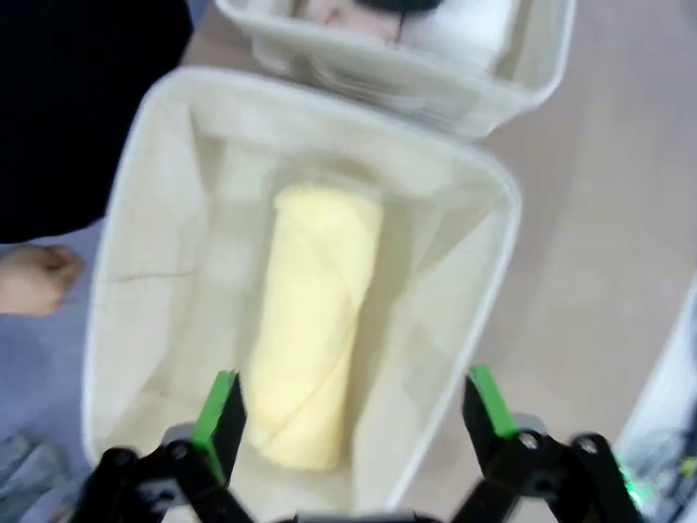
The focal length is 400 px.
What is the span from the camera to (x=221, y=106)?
208mm

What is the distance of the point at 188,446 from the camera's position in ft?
0.312

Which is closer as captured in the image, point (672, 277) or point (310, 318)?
point (310, 318)

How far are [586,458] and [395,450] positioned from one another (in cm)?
18.6

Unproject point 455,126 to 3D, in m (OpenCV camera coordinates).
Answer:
(0.089, -0.116, 0.304)

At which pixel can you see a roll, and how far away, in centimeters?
[309,327], 27.1 centimeters

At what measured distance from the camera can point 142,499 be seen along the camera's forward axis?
0.083m

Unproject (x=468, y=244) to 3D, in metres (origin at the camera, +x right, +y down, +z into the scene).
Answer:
(0.075, -0.014, 0.237)

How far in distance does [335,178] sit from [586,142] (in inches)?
9.49

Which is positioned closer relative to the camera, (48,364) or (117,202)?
(117,202)

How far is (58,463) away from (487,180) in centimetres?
172.9

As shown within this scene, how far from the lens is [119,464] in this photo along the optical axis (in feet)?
0.276

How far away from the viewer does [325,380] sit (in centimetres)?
28.2

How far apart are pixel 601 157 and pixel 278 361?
13.61 inches

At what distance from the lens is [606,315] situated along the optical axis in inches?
13.52

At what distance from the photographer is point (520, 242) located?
0.330 metres

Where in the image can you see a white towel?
(468, 27)

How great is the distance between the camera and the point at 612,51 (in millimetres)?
297

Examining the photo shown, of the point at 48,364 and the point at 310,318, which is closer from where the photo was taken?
the point at 310,318
